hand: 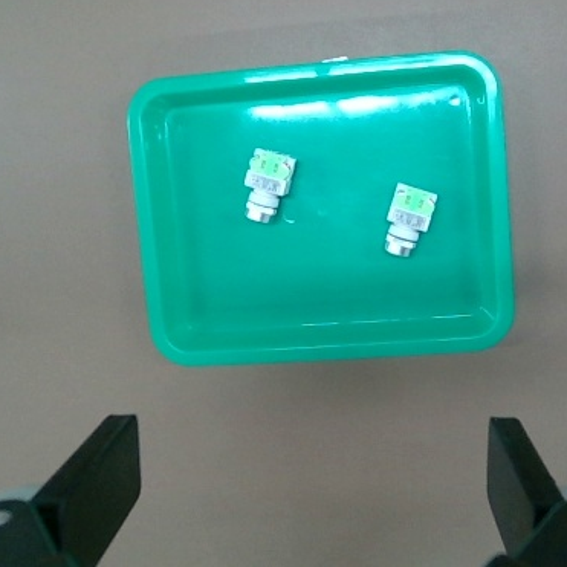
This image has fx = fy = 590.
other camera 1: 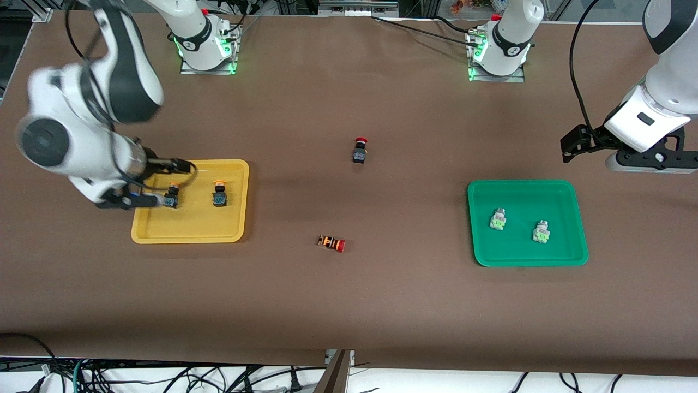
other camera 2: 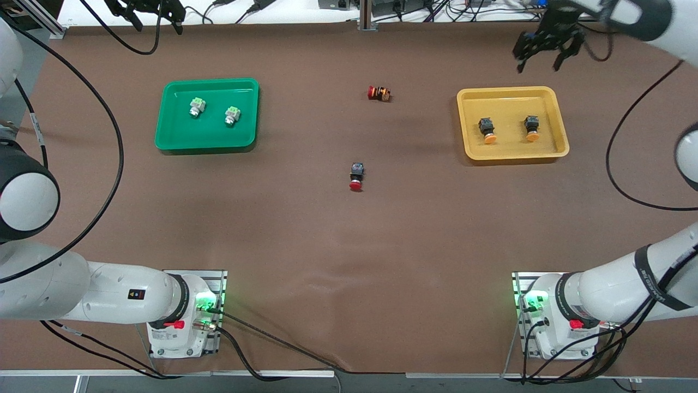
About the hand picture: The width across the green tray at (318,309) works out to 32.8 cm.
